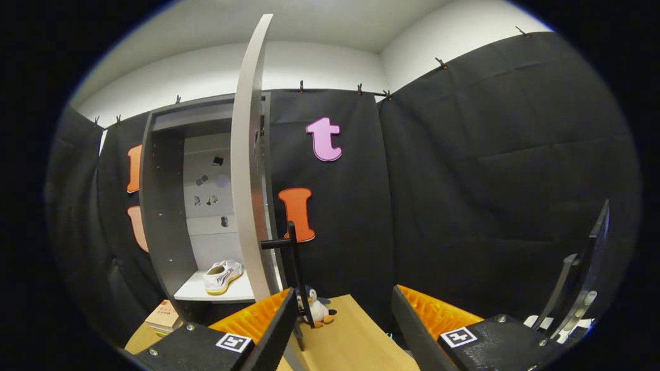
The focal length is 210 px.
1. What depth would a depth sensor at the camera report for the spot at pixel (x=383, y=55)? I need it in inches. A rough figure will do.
62 in
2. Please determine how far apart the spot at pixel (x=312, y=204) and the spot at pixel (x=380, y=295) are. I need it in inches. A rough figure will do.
31 in
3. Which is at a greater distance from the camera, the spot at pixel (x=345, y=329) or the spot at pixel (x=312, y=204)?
the spot at pixel (x=312, y=204)
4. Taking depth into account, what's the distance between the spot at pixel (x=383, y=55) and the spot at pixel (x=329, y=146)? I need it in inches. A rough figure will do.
54 in
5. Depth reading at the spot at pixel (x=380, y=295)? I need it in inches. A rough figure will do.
43 in
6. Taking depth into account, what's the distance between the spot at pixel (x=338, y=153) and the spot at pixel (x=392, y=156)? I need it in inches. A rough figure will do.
13 in
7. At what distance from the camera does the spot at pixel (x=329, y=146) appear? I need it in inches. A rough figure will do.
45 in
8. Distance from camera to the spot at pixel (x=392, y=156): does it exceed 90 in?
no
